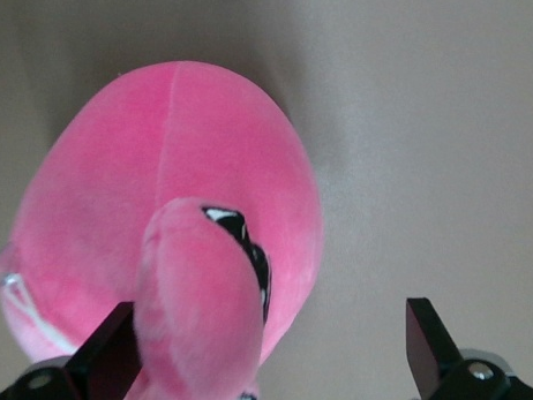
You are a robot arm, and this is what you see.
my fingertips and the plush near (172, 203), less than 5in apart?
Yes.
